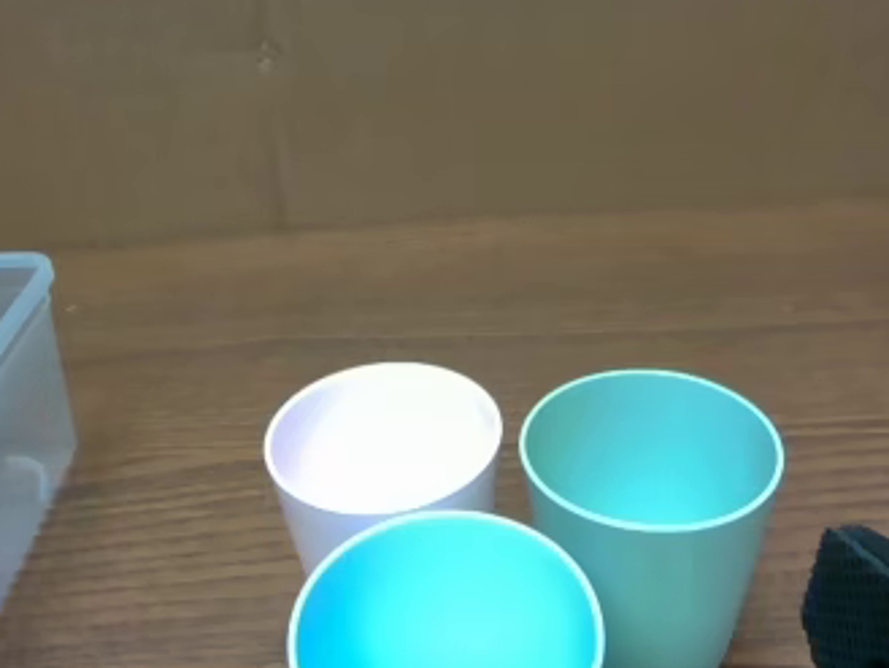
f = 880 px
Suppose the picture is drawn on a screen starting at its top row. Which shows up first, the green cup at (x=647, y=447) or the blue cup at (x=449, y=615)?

the green cup

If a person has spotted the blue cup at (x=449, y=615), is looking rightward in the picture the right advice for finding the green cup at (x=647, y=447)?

yes

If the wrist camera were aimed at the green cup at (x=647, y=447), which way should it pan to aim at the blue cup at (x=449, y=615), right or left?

left

